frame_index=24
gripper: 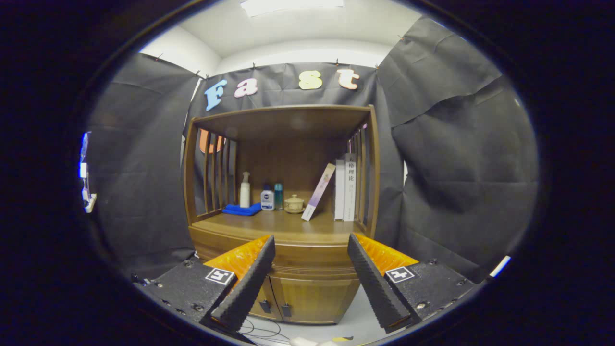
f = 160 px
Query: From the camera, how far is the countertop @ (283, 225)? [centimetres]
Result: around 47.4 centimetres
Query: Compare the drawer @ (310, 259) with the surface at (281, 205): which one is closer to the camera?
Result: the drawer @ (310, 259)
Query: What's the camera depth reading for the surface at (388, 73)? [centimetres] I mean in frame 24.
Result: around 81.6 centimetres
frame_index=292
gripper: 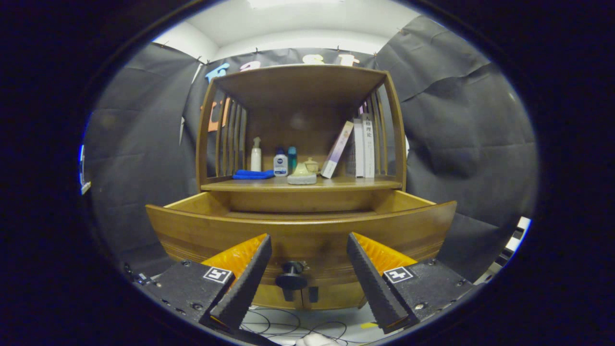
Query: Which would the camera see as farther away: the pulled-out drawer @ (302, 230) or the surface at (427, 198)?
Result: the surface at (427, 198)
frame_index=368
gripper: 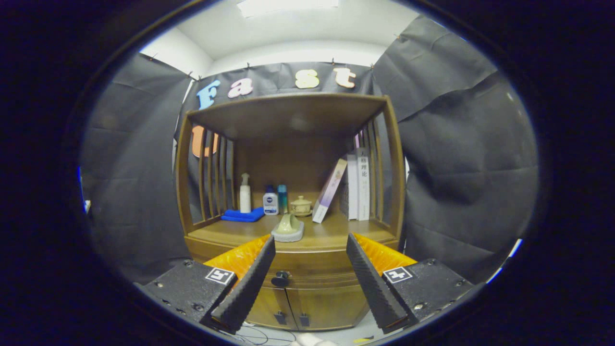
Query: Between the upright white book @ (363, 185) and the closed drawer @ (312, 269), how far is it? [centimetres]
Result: around 31.6 centimetres
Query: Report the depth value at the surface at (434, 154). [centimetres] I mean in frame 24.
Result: around 57.8 centimetres
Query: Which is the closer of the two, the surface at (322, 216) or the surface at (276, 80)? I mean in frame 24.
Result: the surface at (322, 216)
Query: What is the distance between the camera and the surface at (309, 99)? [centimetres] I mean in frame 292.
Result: around 56.4 centimetres
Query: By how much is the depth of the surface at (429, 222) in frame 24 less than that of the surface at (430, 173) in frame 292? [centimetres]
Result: 10.4 centimetres
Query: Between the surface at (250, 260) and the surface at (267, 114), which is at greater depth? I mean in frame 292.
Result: the surface at (267, 114)
